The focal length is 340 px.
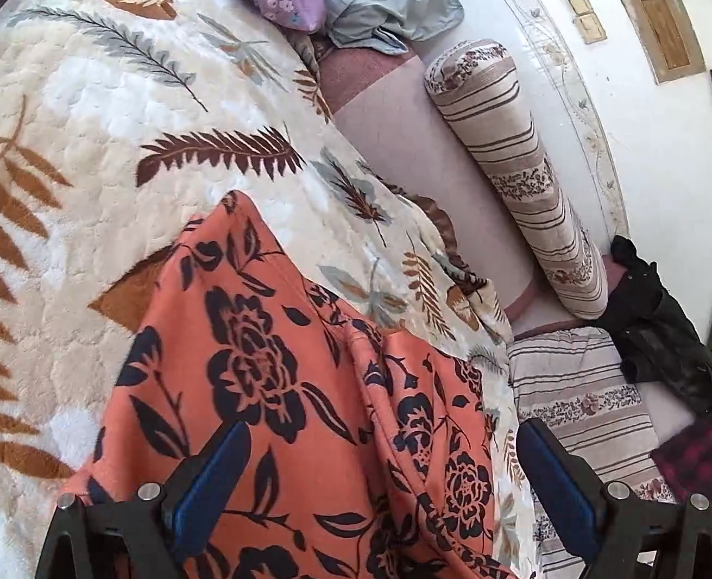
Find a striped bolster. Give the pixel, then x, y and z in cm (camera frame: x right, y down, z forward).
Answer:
(524, 170), at (30.1, -22.7, 52.9)

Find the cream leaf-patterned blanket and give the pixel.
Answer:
(84, 133)

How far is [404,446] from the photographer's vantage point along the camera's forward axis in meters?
0.17

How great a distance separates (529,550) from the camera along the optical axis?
15.31 inches

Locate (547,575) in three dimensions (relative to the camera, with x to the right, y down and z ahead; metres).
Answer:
(0.373, 0.559, 0.391)

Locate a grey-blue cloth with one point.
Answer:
(383, 2)

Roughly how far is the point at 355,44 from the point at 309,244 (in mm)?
452

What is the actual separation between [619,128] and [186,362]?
3.757 ft

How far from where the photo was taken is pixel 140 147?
173 millimetres

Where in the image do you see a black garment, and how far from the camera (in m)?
[661, 327], 0.586 m

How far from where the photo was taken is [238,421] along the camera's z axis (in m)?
0.10

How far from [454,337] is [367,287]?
24.5 cm

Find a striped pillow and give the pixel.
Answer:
[584, 404]

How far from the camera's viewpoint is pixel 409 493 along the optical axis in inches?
6.12

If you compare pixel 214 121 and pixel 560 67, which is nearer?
pixel 214 121

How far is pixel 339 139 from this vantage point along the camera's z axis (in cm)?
49.4

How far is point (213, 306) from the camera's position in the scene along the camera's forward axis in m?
0.14

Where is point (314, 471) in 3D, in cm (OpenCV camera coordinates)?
(-2.2, 9.1, 14.9)

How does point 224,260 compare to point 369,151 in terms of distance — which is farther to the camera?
point 369,151

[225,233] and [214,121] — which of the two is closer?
[225,233]

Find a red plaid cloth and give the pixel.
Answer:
(710, 464)

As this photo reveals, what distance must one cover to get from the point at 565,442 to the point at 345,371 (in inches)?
25.95

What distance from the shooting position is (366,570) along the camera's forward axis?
133mm
